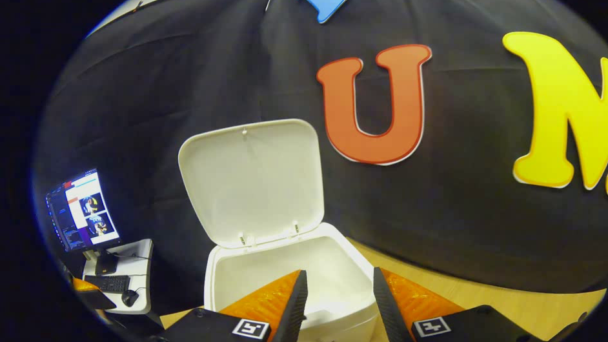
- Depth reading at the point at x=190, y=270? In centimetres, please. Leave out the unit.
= 85.7
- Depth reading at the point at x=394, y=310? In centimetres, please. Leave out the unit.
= 7.6
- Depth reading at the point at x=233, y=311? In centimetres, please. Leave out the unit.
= 8.5
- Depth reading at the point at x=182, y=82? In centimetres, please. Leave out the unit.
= 66.5
